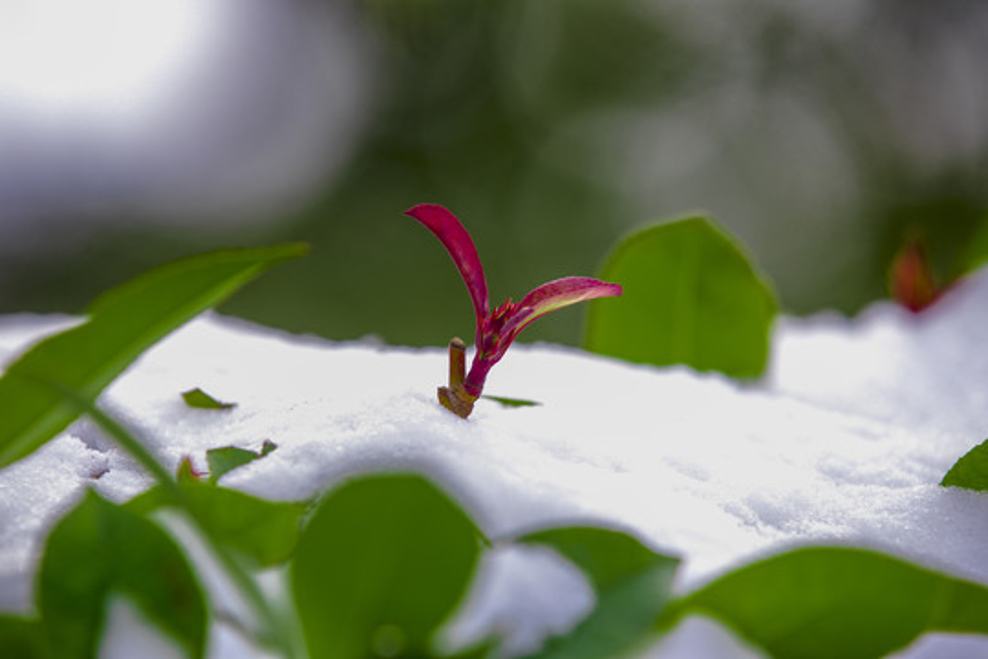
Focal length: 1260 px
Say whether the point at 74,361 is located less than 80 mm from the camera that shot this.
nope
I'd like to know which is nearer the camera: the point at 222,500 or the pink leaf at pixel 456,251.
the point at 222,500
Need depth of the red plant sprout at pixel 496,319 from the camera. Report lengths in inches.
The depth is 8.2 in.
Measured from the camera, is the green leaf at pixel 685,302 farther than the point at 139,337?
yep
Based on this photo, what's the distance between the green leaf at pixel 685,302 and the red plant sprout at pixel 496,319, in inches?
The distance is about 3.6 in.
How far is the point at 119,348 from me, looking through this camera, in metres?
I'd estimate 0.186 m.
